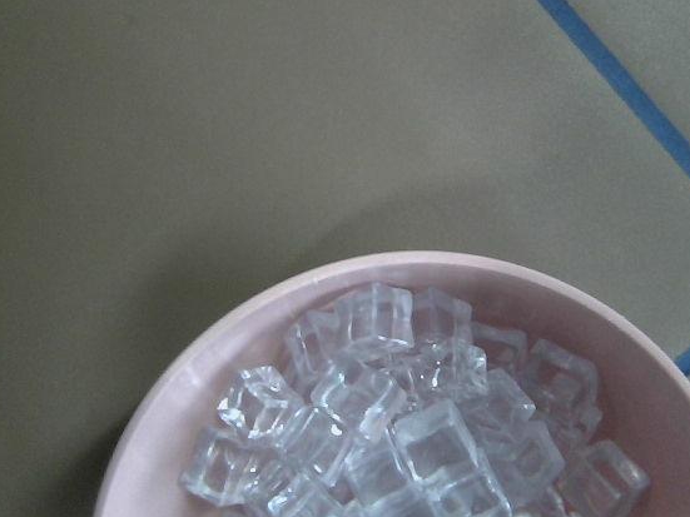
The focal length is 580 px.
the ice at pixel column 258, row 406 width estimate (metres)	0.026
